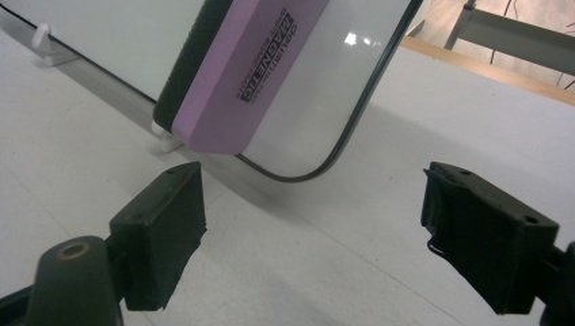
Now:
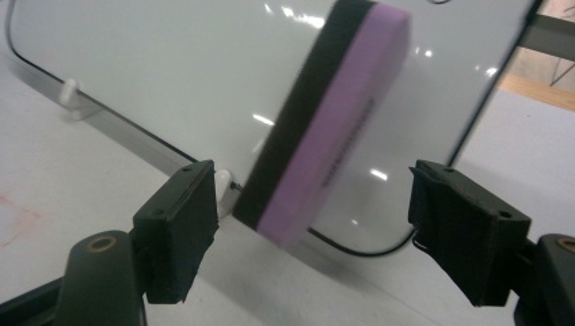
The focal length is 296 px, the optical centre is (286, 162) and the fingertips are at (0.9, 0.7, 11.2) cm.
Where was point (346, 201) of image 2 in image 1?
[276, 128]
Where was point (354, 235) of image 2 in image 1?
[280, 160]
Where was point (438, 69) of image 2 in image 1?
out of view
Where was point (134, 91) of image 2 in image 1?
[100, 33]
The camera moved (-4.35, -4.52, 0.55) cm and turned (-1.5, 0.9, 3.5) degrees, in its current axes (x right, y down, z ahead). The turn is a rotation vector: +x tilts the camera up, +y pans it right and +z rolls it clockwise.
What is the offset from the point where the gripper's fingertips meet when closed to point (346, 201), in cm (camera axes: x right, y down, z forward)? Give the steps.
Same point in image 1: (276, 128)
Lens distortion: small
Corrected for the turn = (276, 128) rotated by (1.5, -0.9, -3.5) degrees = (269, 121)
Shift in y = 121 − 201 = -80 px
Pixels from centre = 121 − 162 = -41 px
Depth = (focal length × move down − pixels from centre × move ahead) / shift = (296 × (-4.52) − (-41) × 0.55) / (-80) = (-1337.92 − (-22.55)) / (-80) = -1315.37 / (-80) = 16.4 cm
Right of the camera = (x − centre x) × depth / focal length = (346 − 286) × 16.4 / 296 = 3.3 cm
Down from the camera = (y − centre y) × depth / focal length = (201 − 162) × 16.4 / 296 = 2.2 cm
Offset = (right, down, depth) − fingertips = (3.3, 2.2, 16.4) − (0.9, 0.7, 11.2) = (2.4, 1.5, 5.2) cm
Is that point where the fingertips would close? no
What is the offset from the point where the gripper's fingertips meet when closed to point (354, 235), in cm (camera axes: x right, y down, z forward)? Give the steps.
Same point in image 1: (280, 160)
Lens distortion: small
Corrected for the turn = (280, 160) rotated by (1.5, -0.9, -3.5) degrees = (275, 153)
Shift in y = 153 − 235 = -82 px
Pixels from centre = 153 − 162 = -9 px
Depth = (focal length × move down − pixels from centre × move ahead) / shift = (296 × (-4.52) − (-9) × 0.55) / (-82) = (-1337.92 − (-4.95)) / (-82) = -1332.97 / (-82) = 16.3 cm
Right of the camera = (x − centre x) × depth / focal length = (354 − 286) × 16.3 / 296 = 3.7 cm
Down from the camera = (y − centre y) × depth / focal length = (235 − 162) × 16.3 / 296 = 4.0 cm
Offset = (right, down, depth) − fingertips = (3.7, 4.0, 16.3) − (0.9, 0.7, 11.2) = (2.8, 3.3, 5.1) cm
Is that point where the fingertips would close? no
